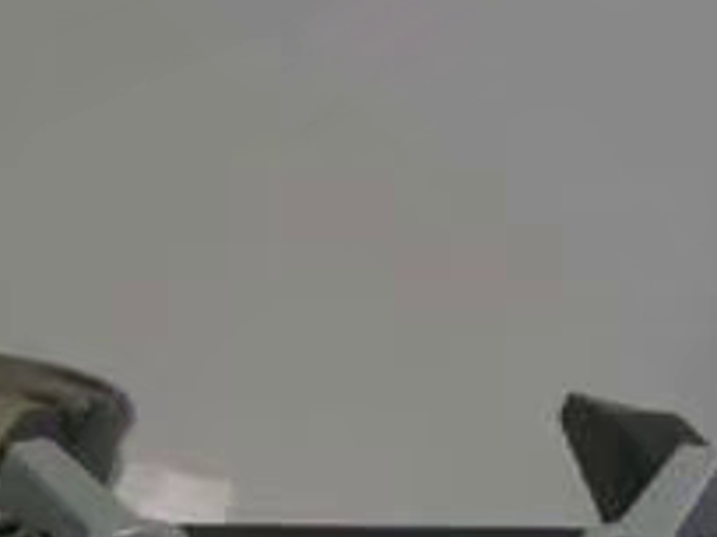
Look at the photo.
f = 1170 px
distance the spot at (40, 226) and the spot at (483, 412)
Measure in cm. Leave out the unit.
27.4
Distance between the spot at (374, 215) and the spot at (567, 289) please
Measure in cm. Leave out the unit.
11.9
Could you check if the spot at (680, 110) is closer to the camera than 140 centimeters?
Yes
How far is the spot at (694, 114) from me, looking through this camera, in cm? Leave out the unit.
65.4
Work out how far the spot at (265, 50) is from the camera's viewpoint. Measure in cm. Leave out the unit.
62.1
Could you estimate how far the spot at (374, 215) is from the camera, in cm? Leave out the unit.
65.2
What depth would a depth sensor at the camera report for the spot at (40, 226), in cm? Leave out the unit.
63.7
